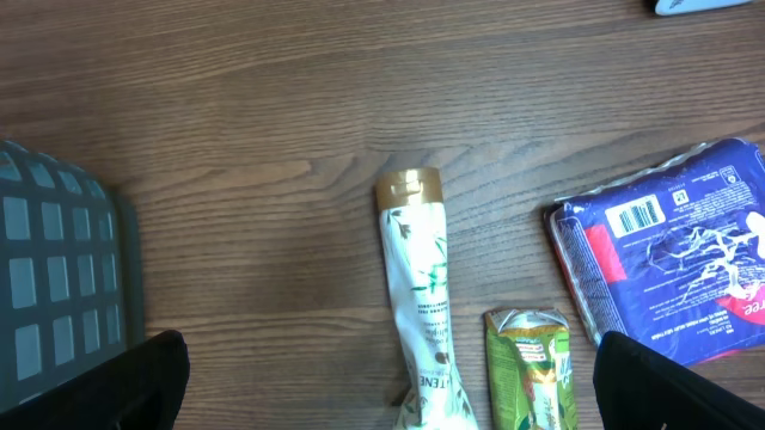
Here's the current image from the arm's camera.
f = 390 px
the glossy purple foil snack packet offset from gripper (L/R):
right by 173 mm
alignment offset from the gripper's centerline to the tube seen at (436, 407):
right by 35 mm and down by 147 mm
remaining fingertip advance to the tube seen at (436, 407):
98 mm
the gold cap fingertip range:
182 mm
